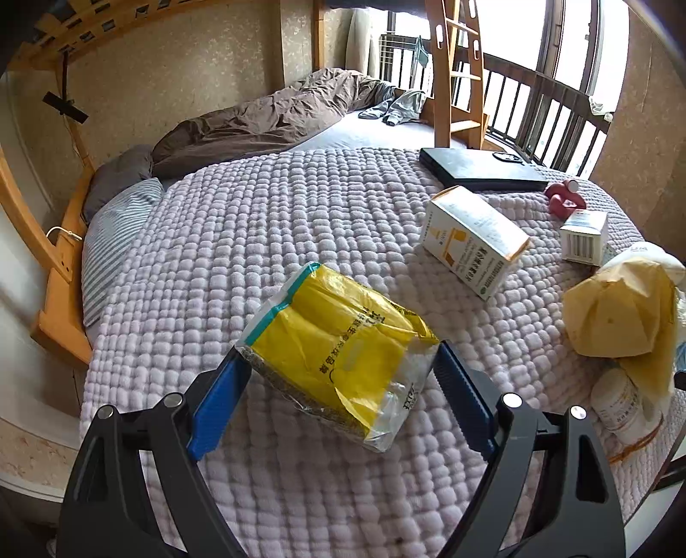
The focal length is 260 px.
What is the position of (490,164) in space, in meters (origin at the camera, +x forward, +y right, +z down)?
(0.231, 0.162, -0.126)

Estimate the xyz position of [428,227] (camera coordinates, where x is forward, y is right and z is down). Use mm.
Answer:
(155, 55, -33)

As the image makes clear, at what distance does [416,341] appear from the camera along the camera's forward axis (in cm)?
10.0

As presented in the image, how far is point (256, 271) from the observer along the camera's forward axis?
0.519 ft

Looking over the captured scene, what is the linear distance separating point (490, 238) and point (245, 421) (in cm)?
15.3

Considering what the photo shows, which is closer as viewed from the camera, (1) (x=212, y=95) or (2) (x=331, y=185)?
(2) (x=331, y=185)

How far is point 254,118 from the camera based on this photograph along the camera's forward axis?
125.4cm

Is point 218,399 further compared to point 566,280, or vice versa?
point 566,280

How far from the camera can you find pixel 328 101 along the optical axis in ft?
4.754

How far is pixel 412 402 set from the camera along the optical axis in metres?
0.092

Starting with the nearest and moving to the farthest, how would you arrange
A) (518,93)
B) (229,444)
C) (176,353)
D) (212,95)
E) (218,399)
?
(218,399) → (229,444) → (176,353) → (518,93) → (212,95)

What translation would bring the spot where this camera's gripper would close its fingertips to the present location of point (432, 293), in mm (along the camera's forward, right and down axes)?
(18, 55, -28)

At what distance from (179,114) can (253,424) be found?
2.216 metres

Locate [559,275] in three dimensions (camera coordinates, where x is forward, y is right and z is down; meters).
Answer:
(0.157, 0.174, -0.005)

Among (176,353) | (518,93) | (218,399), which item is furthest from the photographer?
(518,93)

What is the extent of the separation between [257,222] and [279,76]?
89.10 inches

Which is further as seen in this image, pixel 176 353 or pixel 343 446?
pixel 176 353

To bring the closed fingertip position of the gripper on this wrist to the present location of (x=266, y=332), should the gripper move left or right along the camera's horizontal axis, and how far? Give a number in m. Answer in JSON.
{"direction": "left", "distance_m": 0.028}

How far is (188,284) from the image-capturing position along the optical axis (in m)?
0.152

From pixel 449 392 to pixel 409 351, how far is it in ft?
0.079

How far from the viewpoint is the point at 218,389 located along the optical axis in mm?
78

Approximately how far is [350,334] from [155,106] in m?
2.192

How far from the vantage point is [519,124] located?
135.6 centimetres

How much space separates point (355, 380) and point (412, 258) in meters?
0.098

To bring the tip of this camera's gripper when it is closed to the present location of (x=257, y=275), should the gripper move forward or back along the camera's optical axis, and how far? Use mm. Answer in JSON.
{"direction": "forward", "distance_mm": 26}

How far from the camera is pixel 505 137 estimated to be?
1.520 metres

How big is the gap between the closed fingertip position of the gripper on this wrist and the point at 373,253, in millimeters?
67
